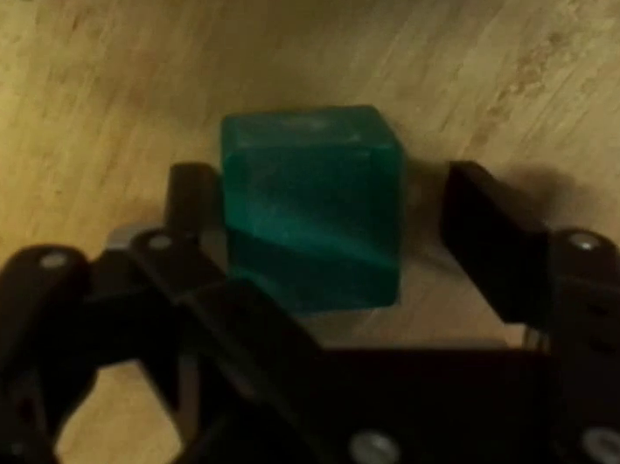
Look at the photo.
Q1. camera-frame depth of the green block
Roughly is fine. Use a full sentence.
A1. Seen from the camera, the green block lies at a depth of 6 in.

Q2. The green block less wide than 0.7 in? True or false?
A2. false

